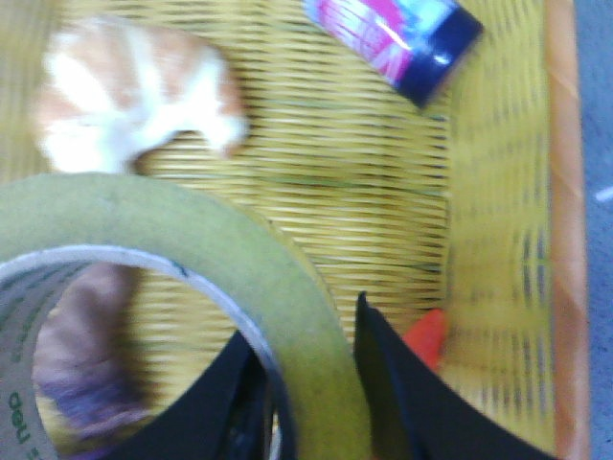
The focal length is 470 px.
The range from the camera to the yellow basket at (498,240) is 23.0 cm.
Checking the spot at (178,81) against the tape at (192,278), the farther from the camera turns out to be the spot at (178,81).
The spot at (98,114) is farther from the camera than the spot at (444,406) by 14.9 cm.
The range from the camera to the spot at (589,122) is 27.6 cm.
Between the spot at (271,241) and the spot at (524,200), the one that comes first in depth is the spot at (271,241).
